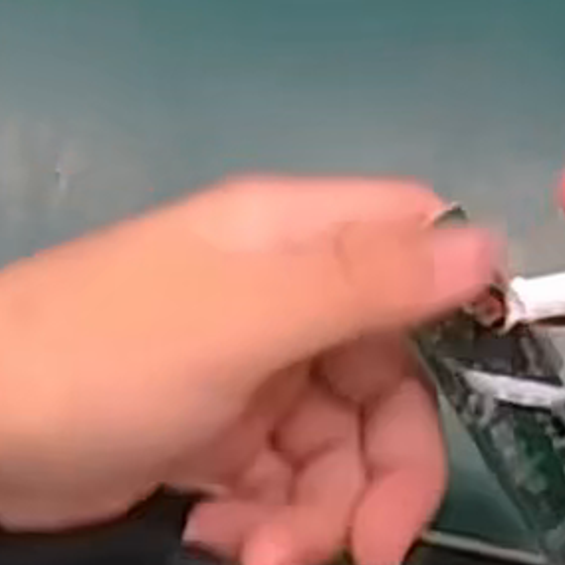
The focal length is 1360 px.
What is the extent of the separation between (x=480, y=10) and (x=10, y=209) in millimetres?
151

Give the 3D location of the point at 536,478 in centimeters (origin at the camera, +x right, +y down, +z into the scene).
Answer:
(5.2, 4.0, 29.2)

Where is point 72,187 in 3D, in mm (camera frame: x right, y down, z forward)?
(-60, -27, 387)

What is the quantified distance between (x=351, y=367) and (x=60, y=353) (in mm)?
70

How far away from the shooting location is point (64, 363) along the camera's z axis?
0.785ft

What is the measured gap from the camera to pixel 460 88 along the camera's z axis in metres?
0.40

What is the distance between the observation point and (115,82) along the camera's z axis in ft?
1.30

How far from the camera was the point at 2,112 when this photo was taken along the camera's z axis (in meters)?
0.39

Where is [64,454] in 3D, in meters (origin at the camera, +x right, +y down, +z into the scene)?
(-0.039, 0.031, 0.243)

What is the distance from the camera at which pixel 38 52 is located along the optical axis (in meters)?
0.40

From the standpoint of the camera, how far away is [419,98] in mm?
403

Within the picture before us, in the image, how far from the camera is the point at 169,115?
39.7 cm

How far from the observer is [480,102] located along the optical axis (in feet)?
1.31

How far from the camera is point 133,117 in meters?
0.40

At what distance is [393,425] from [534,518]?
3.8 cm

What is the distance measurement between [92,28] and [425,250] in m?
0.18

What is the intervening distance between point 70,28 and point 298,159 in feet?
0.26

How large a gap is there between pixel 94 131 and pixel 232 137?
0.133 feet
